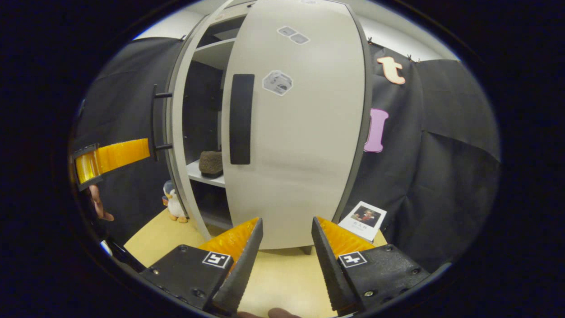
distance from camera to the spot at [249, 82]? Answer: 167 millimetres
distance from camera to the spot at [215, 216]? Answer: 453 millimetres
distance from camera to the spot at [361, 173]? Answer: 843 millimetres
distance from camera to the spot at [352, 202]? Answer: 913 millimetres
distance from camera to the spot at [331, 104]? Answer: 206 millimetres
